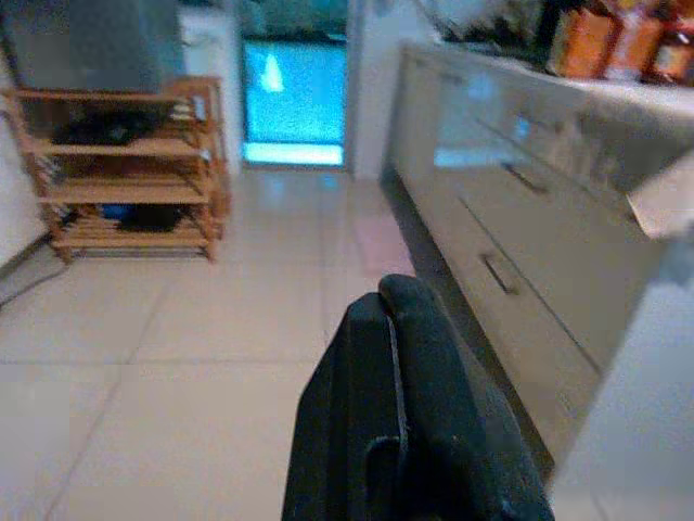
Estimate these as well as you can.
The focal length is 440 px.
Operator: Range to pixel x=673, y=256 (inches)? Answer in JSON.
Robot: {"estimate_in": 23.3}
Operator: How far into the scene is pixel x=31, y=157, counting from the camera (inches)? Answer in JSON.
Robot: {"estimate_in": 50.8}
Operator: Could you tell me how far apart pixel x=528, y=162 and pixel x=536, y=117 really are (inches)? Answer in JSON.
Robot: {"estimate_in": 3.5}
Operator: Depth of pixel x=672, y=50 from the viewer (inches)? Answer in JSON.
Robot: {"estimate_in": 32.1}
